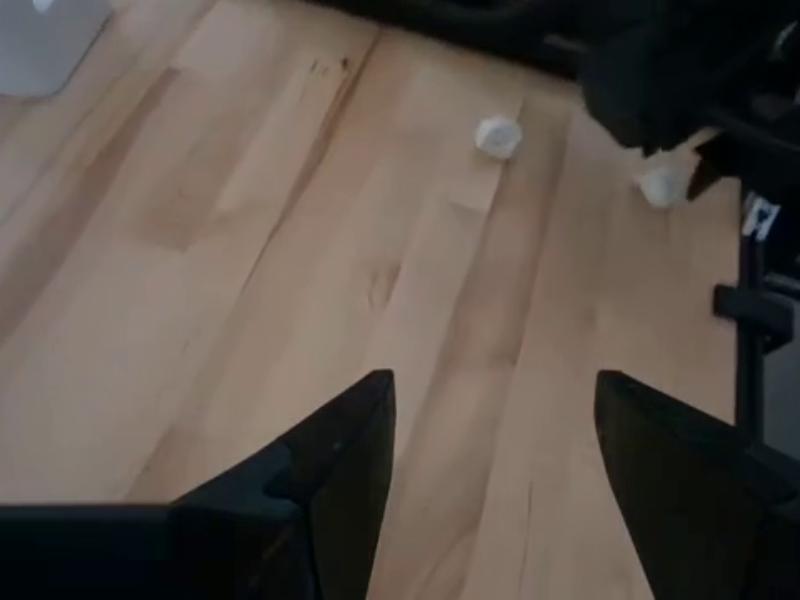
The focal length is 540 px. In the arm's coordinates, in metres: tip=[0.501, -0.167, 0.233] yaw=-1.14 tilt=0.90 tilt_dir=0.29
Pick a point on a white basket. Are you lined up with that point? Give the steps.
White basket: at (2, 47)
Spot straight below the gripper: (402, 542)
Error right in the image ≈ -0.281 m
Error up in the image ≈ 0.284 m
Image right, in the arm's axes = (cos(yaw), sin(yaw)) = (cos(-1.14), sin(-1.14)) = (0.418, -0.909)
Image up, in the arm's axes = (-sin(yaw), cos(yaw)) = (0.909, 0.418)
Move = error right × image right + error up × image up = -0.281 × (0.418, -0.909) + 0.284 × (0.909, 0.418) = (0.141, 0.374) m
New position = tip + move = (0.501, -0.167) + (0.141, 0.374) = (0.642, 0.207) m
Distance to move = √(0.141² + 0.374²) = 0.400 m
Lined up (within 0.02 m)? 0.400 ≥ 0.02, so no
